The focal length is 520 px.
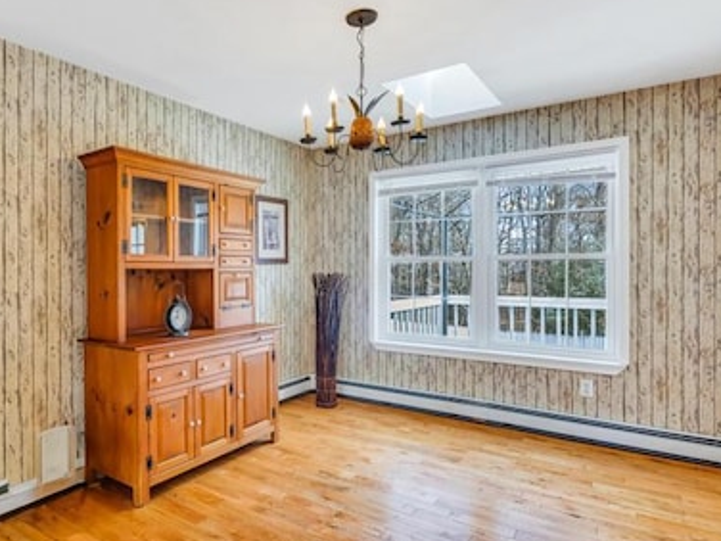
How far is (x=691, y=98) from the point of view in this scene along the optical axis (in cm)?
385

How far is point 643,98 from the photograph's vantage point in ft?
13.0

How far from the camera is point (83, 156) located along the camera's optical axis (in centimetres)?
281

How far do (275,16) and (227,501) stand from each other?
2594 mm

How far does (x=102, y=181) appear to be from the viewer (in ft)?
9.23

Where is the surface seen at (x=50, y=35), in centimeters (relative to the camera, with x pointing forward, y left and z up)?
(247, 163, 124)

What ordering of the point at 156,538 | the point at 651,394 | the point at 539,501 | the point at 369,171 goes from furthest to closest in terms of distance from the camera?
the point at 369,171 → the point at 651,394 → the point at 539,501 → the point at 156,538

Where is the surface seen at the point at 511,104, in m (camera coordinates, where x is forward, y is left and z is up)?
(4.14, -1.08, 1.25)

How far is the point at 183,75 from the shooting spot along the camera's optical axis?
3.13 metres

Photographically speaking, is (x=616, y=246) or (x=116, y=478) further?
(x=616, y=246)

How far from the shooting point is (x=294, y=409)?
4.67m

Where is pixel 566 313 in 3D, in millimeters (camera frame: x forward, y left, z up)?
(4301, -1520, -333)

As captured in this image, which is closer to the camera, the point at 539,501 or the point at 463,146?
the point at 539,501

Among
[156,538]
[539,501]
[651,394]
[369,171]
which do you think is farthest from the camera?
[369,171]

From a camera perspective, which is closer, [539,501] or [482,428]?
[539,501]

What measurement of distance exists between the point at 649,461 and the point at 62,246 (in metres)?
4.05

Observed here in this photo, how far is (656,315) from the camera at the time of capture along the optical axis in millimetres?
3978

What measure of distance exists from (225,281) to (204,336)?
54 centimetres

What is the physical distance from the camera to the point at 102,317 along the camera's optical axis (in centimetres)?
285

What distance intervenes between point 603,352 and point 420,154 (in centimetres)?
213

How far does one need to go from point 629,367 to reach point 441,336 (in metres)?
1.38

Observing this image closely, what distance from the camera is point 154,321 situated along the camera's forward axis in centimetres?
334

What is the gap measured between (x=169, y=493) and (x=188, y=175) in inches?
77.1
